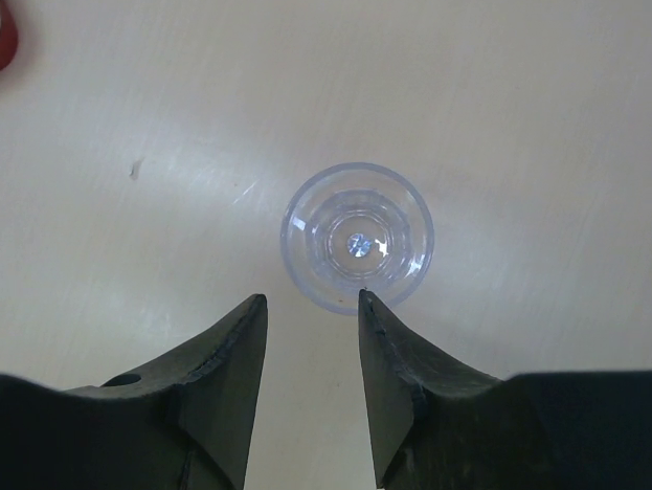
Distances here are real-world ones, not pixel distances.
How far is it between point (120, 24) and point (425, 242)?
0.24 meters

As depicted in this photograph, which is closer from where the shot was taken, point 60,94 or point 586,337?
point 586,337

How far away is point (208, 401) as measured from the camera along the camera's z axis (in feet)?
0.24

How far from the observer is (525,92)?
0.23 m

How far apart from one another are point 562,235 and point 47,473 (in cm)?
25.0

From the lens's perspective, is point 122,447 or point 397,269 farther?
point 397,269

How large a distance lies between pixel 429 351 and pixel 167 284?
201 millimetres

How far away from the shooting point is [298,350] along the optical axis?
0.24 meters

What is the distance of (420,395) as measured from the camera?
0.06 m

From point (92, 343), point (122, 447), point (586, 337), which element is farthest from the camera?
point (92, 343)

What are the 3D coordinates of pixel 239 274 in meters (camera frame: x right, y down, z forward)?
(-0.052, 0.018, 0.248)

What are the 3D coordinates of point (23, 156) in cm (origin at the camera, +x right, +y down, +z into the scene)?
(-19.6, -5.7, 26.6)

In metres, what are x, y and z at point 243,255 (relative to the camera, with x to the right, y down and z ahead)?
(-0.049, 0.007, 0.248)

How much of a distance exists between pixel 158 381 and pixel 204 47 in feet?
0.79

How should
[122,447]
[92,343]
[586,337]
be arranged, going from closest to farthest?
1. [122,447]
2. [586,337]
3. [92,343]

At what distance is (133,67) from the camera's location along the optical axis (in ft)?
0.86

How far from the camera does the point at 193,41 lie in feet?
0.84

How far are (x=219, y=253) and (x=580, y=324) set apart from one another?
210 millimetres

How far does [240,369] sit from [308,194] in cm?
15.8

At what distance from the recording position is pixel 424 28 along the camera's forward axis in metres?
0.24

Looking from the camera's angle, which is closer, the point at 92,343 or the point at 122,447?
the point at 122,447

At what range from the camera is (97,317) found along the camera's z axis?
0.26m

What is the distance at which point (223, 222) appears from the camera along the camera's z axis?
25.0cm
